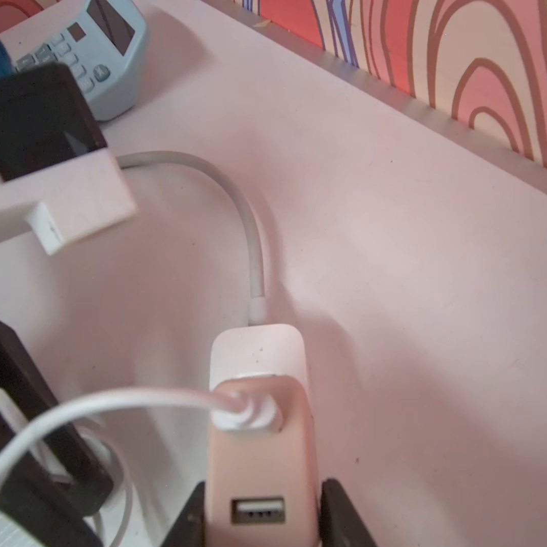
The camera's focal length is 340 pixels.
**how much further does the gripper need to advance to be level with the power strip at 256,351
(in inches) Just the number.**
2.3

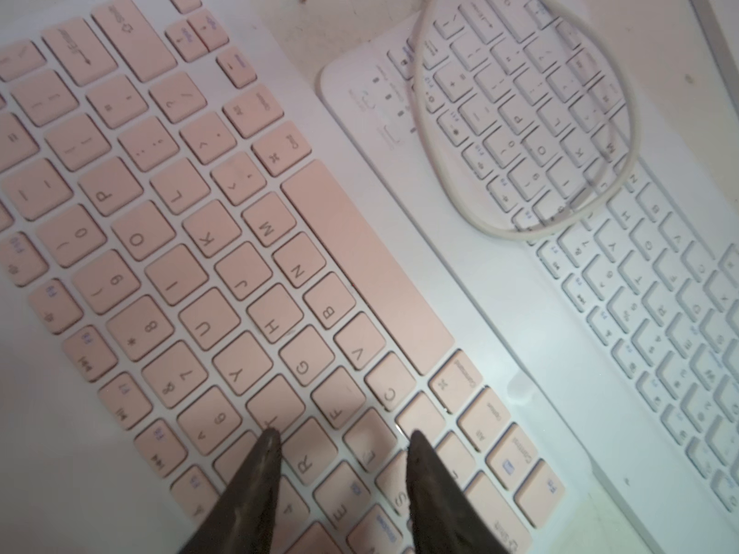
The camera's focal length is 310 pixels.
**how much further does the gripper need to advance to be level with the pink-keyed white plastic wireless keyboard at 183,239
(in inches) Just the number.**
1.3

